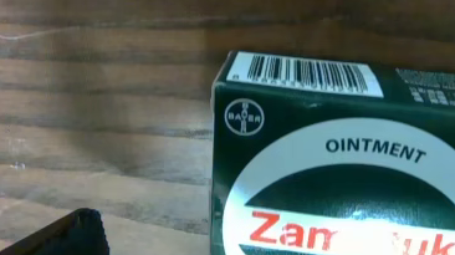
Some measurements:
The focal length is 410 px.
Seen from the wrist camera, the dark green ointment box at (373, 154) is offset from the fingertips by 17 millimetres to the right.
